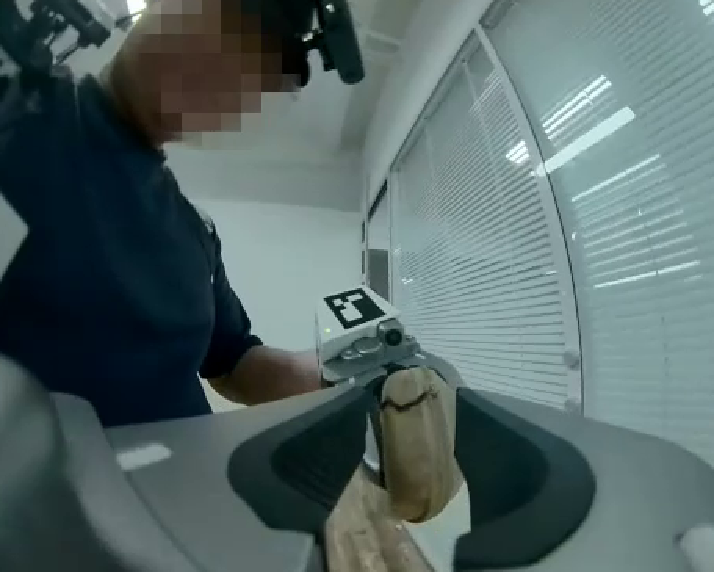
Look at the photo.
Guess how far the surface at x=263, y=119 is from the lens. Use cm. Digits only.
215.8

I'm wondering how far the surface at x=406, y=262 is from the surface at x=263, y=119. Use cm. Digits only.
222.2

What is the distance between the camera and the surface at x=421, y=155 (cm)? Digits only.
112.0

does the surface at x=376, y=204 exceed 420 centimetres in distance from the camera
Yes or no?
no

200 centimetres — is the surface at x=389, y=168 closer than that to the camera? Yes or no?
yes

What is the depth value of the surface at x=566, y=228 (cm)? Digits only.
36.4

